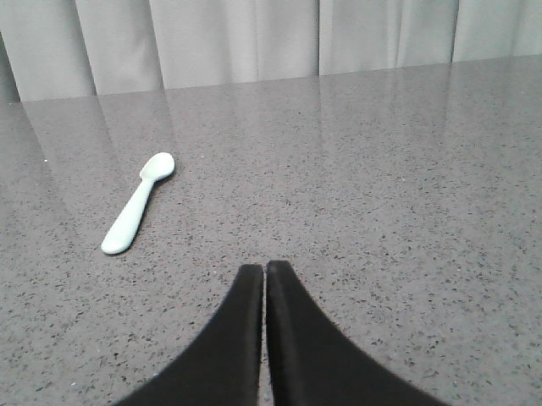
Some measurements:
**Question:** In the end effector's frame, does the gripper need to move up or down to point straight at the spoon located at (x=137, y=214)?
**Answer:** down

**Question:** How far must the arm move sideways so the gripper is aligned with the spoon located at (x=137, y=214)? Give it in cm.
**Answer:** 10 to the left

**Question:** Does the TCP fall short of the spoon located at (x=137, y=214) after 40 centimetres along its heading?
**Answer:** no

